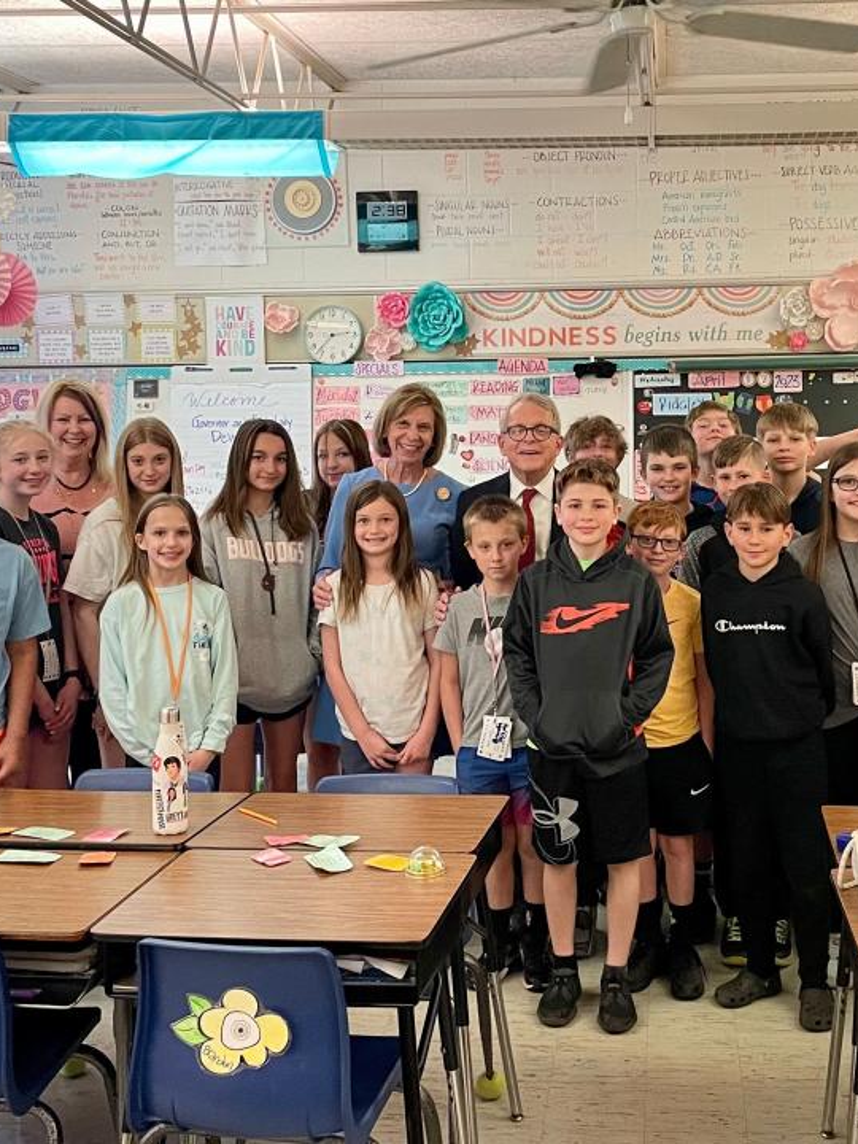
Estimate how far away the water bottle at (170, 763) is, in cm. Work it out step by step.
Edge pixels: (168, 706), (171, 835)
True size ≈ 27.8 cm
Size in pixels = √((171 - 168)² + (835 - 706)²) = 129 px
Focal length ≈ 1190 px
Distance from the camera = focal length · true size / size in pixels = 1190 · 27.8 / 129 = 256.4 cm
